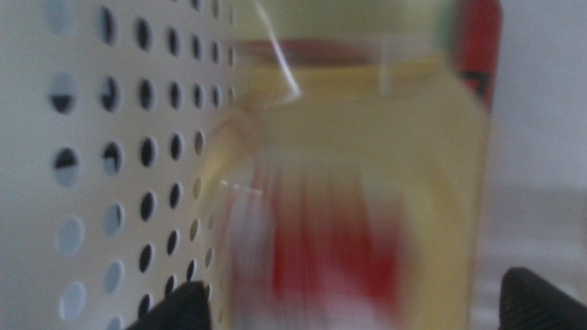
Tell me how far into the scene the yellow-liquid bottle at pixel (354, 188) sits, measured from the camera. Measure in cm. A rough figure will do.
21 cm.

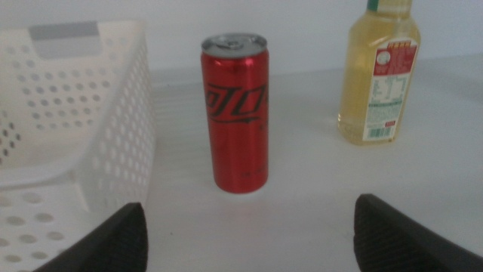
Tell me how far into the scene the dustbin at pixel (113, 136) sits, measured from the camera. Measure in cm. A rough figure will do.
23 cm.

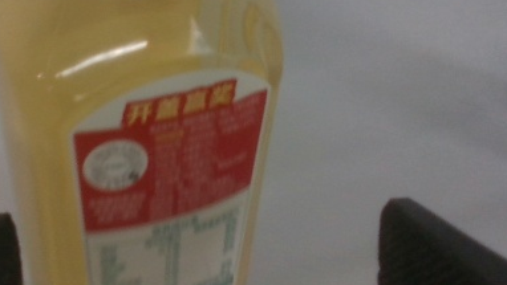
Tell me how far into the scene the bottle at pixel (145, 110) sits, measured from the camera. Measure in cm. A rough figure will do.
13 cm.

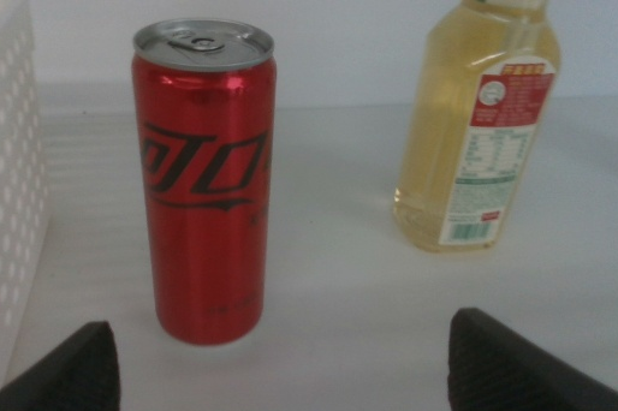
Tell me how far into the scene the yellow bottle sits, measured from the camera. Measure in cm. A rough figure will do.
29 cm.

